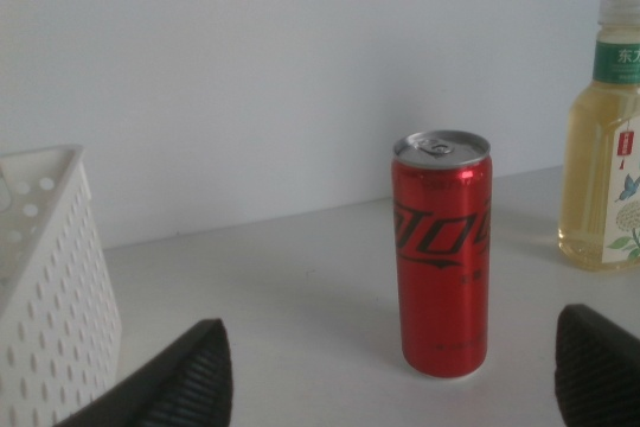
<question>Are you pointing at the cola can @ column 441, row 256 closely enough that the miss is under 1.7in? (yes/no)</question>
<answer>no</answer>
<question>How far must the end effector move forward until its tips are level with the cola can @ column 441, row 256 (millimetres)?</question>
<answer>167mm</answer>
